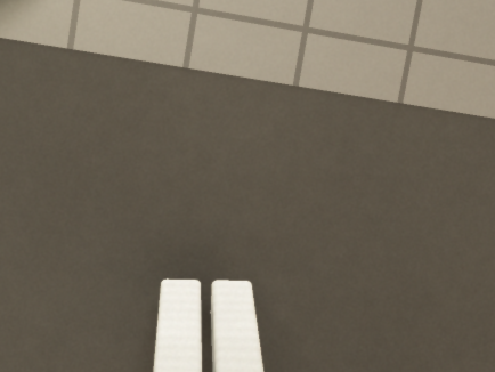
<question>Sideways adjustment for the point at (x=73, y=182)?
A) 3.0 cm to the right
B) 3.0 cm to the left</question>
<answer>B</answer>
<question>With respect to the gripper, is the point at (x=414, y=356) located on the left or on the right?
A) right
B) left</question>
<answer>A</answer>
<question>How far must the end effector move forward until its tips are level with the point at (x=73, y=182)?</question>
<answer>1.2 cm</answer>
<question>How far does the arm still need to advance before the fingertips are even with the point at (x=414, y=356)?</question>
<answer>0.8 cm</answer>
